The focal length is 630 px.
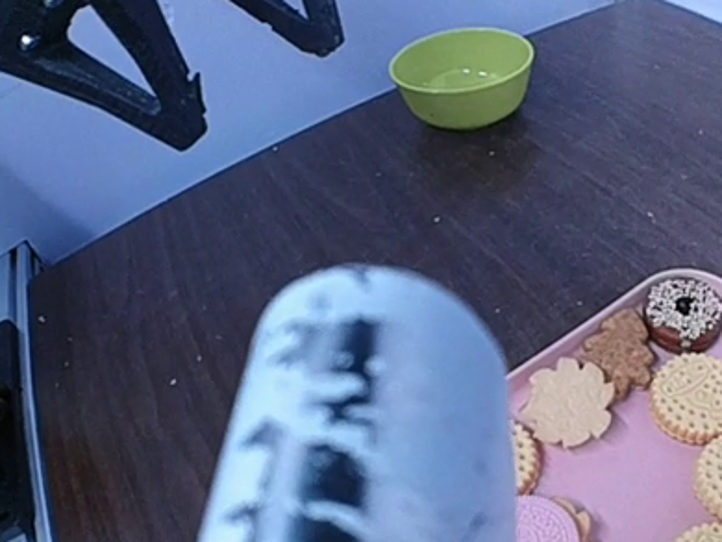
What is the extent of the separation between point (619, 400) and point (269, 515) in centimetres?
24.9

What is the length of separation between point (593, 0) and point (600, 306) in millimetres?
495

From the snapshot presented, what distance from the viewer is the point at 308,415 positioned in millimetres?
79

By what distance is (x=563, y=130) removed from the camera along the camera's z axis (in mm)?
455

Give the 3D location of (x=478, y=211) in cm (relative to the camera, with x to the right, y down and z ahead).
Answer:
(7.8, -4.0, 41.2)

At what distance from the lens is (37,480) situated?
1.115 feet

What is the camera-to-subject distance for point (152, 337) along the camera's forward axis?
1.329 feet

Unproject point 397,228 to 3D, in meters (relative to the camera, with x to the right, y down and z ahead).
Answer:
(0.024, -0.028, 0.419)

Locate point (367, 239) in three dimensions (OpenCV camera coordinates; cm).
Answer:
(0.4, -2.1, 41.8)

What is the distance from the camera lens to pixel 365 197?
45.3cm

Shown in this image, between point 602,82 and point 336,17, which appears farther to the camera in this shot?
point 602,82

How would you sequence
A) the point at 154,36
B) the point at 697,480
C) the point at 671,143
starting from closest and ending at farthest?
1. the point at 154,36
2. the point at 697,480
3. the point at 671,143

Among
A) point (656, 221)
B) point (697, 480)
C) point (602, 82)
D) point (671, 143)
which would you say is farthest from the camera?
point (602, 82)

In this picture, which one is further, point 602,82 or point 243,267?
point 602,82

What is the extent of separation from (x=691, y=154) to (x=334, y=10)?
0.294m

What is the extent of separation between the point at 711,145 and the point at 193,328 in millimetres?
388

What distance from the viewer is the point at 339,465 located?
7.3cm

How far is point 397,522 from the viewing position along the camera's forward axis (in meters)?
0.068

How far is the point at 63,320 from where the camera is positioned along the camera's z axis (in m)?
0.445

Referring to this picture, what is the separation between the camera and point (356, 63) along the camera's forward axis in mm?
594

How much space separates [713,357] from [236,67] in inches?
17.80

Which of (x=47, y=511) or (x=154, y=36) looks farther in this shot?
(x=47, y=511)

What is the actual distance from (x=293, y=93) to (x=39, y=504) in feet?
1.368
